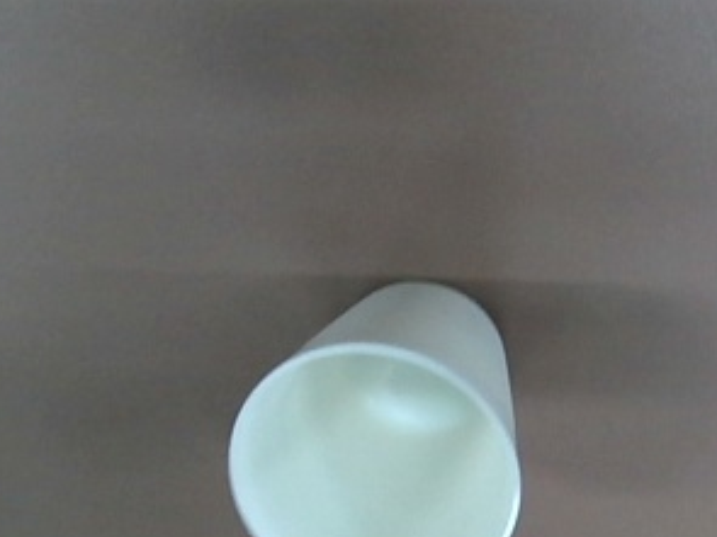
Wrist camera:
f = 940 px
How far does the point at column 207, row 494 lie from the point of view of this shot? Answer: 35 centimeters
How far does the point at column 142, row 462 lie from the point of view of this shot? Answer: 35 centimeters
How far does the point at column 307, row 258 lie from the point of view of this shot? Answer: 31 centimeters
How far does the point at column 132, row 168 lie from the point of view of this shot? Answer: 32 centimeters
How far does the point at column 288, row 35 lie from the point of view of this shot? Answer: 29 centimeters
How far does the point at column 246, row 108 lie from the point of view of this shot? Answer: 30 centimeters
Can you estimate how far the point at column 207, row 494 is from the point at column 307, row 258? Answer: 10 centimeters
